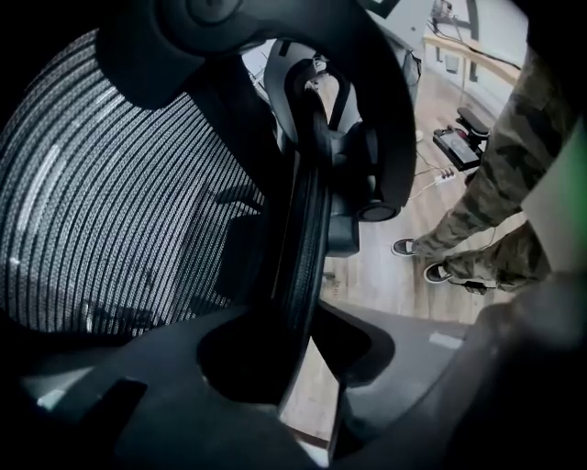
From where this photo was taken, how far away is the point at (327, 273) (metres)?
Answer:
~0.916 m
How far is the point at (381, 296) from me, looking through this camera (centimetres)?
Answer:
~70.1 cm
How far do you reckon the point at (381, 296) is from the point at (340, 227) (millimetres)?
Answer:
~792 mm
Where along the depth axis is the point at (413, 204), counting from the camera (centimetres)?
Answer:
~75.1 cm
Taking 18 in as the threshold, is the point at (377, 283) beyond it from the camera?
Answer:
Yes
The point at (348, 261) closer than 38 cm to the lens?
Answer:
No
